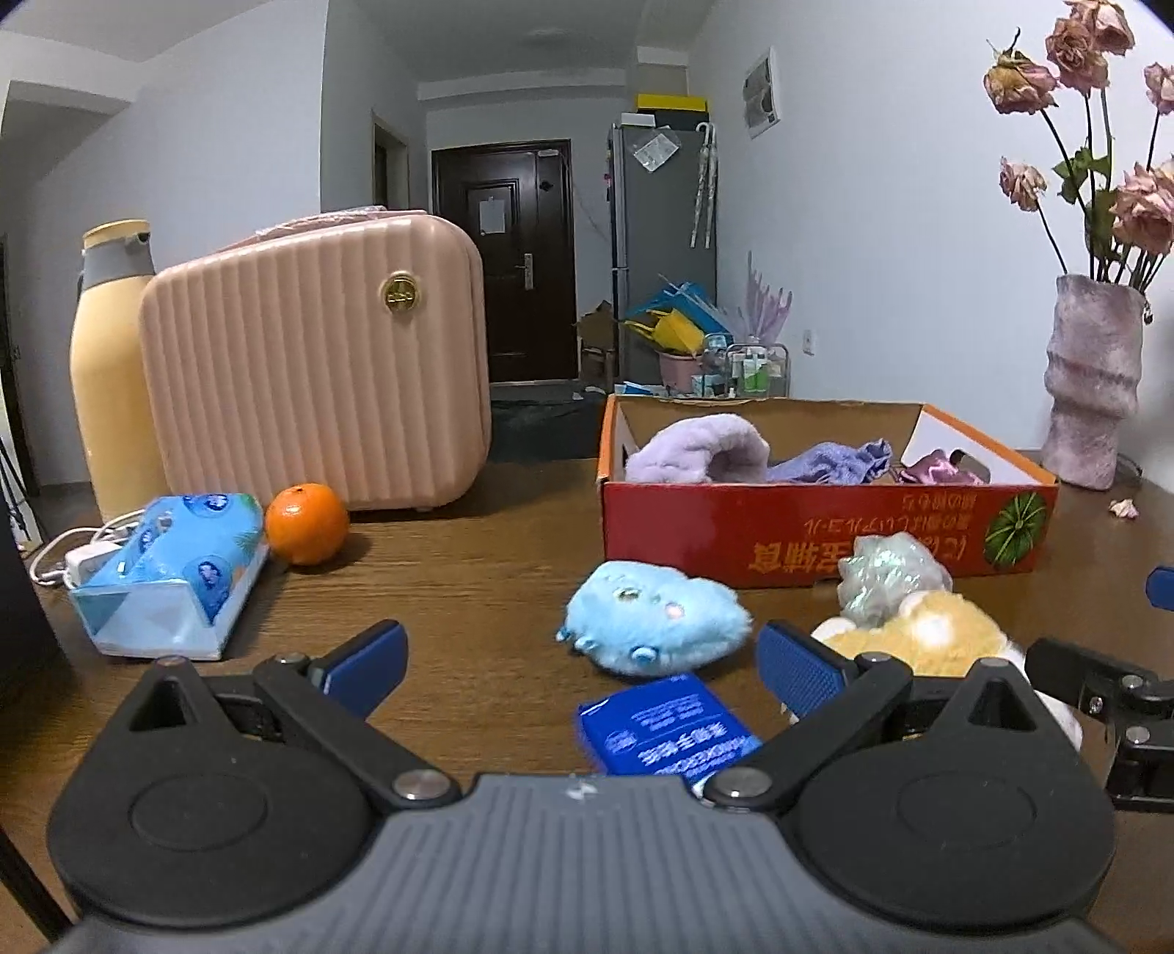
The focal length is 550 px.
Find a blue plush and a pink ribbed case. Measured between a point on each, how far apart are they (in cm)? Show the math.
Blue plush: at (654, 617), depth ≈ 24.1 cm
Pink ribbed case: at (316, 368), depth ≈ 37.1 cm
Offset across the image ≈ 27.6 cm
Depth offset = 37.1 − 24.1 = 13.0 cm
Total distance = √(offset across the image² + depth offset²) = √(27.6² + 13.0²) = 30.5 cm
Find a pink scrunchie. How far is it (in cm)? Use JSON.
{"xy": [940, 467], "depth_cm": 36.6}
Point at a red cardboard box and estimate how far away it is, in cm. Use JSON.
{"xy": [822, 536], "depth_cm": 30.2}
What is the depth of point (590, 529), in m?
0.408
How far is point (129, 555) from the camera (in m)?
0.241
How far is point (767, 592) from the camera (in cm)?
31.7
